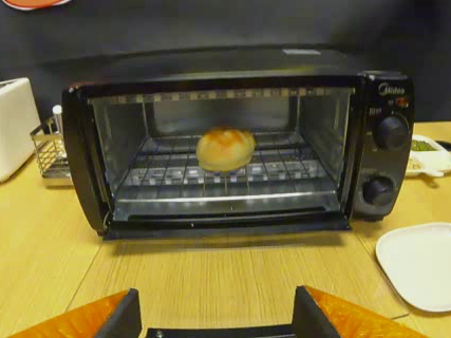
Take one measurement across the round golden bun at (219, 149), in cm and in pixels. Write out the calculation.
Real span ≈ 6.3 cm
Opposite edges: (198, 147), (252, 153)
Span in pixels = sqrt((252 - 198)^2 + (153 - 147)^2) = 54 px
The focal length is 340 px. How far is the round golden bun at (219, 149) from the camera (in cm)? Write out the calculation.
Distance = focal length * real span / span in pixels = 340 * 6.3 / 54 = 39.7 cm
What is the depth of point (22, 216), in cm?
40.2
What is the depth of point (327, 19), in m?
0.687
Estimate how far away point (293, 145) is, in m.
0.471
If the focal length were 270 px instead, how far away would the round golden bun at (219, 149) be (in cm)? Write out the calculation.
Distance = focal length * real span / span in pixels = 270 * 6.3 / 54 = 31.5 cm
